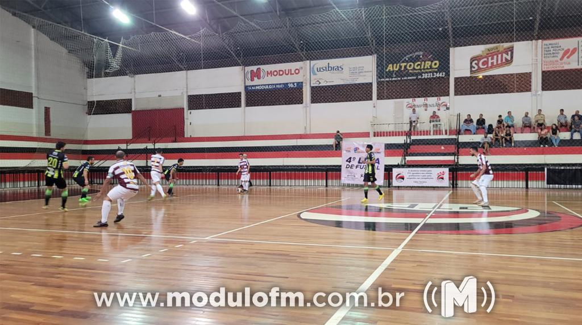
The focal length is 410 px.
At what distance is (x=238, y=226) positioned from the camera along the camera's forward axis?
8039 mm

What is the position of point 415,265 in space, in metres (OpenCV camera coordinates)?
(1.45, 1.20, 4.83)

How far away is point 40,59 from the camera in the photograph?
25359mm

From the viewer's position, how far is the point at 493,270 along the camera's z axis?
455 centimetres

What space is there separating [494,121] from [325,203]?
14.8 m

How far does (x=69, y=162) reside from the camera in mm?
27531

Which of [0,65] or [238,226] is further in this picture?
[0,65]

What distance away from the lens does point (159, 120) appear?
2906 centimetres

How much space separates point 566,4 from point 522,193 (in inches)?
423

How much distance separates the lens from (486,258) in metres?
5.16

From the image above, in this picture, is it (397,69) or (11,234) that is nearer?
(11,234)

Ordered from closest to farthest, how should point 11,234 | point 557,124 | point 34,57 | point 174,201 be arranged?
point 11,234, point 174,201, point 557,124, point 34,57

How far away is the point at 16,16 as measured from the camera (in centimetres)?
2298

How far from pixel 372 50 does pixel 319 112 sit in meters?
4.85

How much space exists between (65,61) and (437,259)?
2830 cm

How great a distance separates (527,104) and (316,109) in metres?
11.7

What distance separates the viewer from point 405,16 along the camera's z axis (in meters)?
21.5

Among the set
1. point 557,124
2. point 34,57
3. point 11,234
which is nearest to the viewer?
point 11,234

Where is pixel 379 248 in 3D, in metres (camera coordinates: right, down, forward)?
(1.24, 1.20, 5.83)

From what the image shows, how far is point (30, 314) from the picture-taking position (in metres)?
3.36

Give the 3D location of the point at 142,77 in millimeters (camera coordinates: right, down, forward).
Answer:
(-10608, -6088, 29703)

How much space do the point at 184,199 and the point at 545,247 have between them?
11.4 meters
